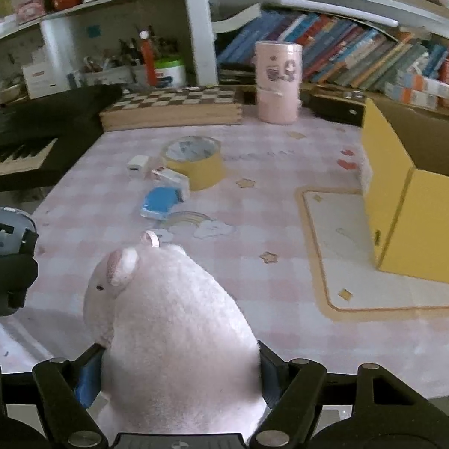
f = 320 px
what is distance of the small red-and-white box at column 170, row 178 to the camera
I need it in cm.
38.2 centimeters
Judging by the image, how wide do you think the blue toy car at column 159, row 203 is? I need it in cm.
5.0 centimeters
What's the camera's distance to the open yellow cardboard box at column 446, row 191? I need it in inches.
7.4 inches
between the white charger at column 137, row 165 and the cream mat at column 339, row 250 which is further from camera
the white charger
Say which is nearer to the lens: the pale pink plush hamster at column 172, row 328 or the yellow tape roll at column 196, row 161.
the pale pink plush hamster
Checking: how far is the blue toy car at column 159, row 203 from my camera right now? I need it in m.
0.369 meters
